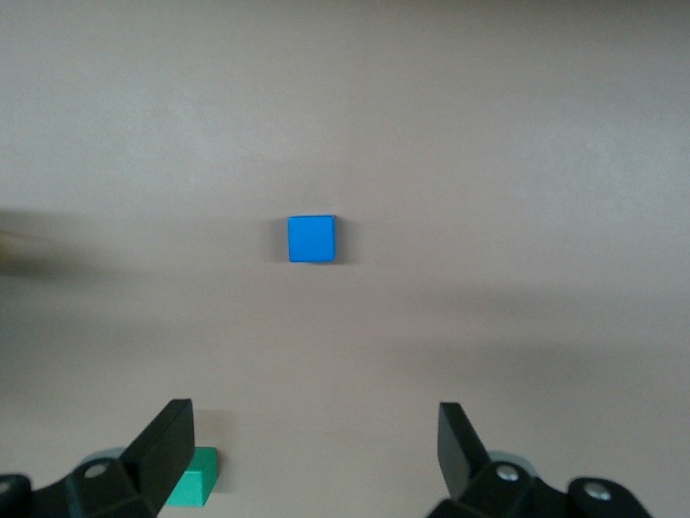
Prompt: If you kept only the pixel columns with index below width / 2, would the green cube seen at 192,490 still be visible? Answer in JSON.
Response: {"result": "yes"}

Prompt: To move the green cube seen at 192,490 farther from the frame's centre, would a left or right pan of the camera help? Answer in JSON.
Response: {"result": "right"}

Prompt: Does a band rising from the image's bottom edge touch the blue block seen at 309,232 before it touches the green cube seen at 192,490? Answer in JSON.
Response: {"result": "no"}

